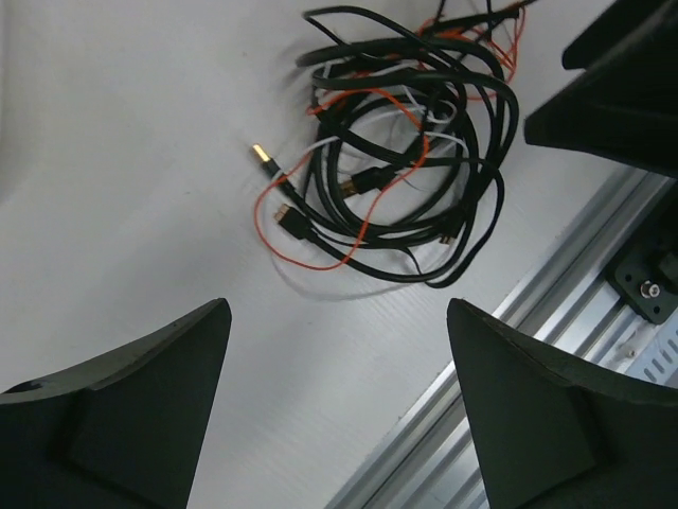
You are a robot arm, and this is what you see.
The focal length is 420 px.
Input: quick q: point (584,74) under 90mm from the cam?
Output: no
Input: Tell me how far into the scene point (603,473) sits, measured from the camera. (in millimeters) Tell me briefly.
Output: I'd estimate 62mm.
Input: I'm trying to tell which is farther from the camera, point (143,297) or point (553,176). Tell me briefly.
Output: Point (553,176) is further.
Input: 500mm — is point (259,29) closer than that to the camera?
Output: yes
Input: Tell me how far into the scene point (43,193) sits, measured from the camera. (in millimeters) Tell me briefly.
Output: Approximately 256mm.
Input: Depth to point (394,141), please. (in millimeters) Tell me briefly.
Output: 294mm, roughly.
